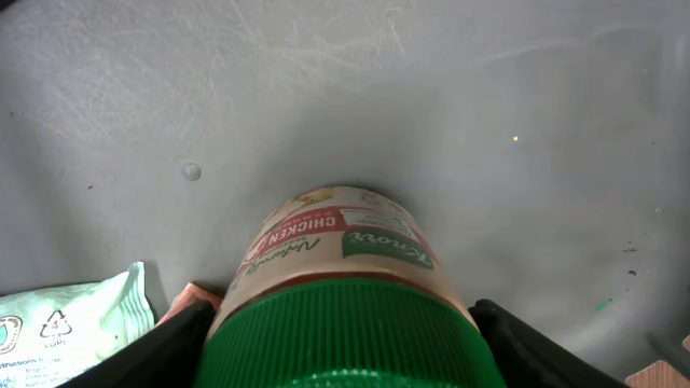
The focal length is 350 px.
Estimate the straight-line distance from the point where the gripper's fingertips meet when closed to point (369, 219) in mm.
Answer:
28

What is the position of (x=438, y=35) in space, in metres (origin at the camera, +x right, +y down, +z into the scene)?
(0.029, -0.051, 0.110)

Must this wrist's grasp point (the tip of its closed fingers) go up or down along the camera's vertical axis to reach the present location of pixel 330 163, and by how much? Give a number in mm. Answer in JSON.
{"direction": "up", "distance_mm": 45}

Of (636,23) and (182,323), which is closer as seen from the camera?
(182,323)

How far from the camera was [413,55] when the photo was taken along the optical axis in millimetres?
112

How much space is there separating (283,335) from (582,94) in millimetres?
122

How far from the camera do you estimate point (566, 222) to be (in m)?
0.133

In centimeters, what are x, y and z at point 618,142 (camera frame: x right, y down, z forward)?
(9.7, -1.9, 12.3)

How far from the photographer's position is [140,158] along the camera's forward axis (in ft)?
0.392

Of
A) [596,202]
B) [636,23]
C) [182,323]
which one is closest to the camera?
[182,323]

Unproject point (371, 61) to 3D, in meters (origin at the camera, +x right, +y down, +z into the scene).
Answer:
(0.008, -0.043, 0.112)

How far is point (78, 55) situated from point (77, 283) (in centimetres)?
8.4

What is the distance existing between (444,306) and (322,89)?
7.7cm

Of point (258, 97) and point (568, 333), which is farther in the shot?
point (568, 333)

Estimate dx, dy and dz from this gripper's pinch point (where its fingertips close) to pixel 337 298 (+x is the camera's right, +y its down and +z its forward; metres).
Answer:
(-0.001, -0.014, -0.029)

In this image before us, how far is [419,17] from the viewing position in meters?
0.108

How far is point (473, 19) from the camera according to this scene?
109mm

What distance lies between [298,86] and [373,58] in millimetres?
26

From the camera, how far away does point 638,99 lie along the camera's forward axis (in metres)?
0.118

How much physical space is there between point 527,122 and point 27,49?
163 mm

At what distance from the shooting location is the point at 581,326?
0.147m

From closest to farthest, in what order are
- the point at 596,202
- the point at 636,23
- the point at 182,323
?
1. the point at 182,323
2. the point at 636,23
3. the point at 596,202

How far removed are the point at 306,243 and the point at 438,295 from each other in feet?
0.106

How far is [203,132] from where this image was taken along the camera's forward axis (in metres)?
0.117

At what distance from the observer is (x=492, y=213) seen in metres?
0.131

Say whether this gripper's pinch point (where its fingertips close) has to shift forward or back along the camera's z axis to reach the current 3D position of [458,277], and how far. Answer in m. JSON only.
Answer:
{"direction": "forward", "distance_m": 0.044}
